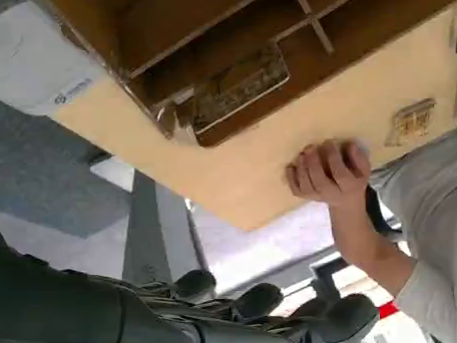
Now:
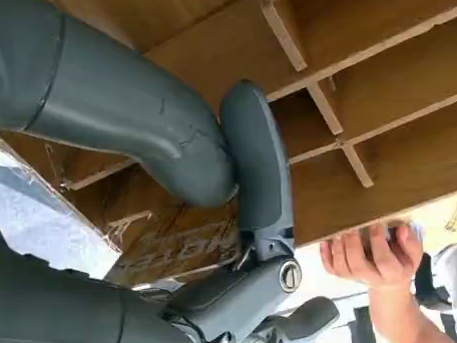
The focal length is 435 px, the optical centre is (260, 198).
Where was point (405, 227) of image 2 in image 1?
[353, 145]
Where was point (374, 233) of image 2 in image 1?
[329, 154]
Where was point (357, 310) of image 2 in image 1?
[317, 269]
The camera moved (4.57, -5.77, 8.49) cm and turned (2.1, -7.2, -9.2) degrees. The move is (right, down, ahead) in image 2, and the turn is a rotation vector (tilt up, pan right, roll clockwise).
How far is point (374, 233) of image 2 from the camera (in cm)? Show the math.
In image 1: (329, 154)
Lens distortion: small
Without the rotation = (329, 154) rotated by (-2.1, 7.2, 9.2) degrees = (391, 185)
Shift in y = 185 - 233 = -48 px
Pixels from centre = 185 - 198 = -13 px
Depth = (focal length * move down - pixels from centre * move ahead) / shift = (435 * (-5.77) - (-13) * 8.49) / (-48) = (-2509.95 - (-110.37)) / (-48) = -2399.58 / (-48) = 50.0 cm
